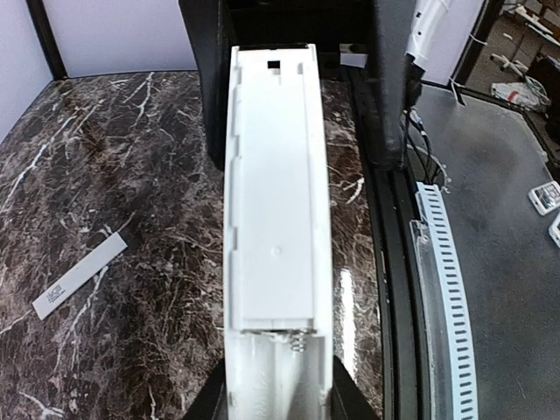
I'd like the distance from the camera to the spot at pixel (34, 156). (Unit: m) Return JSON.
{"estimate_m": 0.418}

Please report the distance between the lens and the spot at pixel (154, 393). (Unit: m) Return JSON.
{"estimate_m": 0.251}

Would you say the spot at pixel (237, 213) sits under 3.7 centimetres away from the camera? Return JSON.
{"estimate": false}

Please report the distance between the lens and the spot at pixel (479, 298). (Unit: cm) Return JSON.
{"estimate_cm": 32.2}

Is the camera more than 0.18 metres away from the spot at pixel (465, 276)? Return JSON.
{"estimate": true}

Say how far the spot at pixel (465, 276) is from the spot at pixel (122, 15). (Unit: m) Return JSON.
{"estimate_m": 0.812}

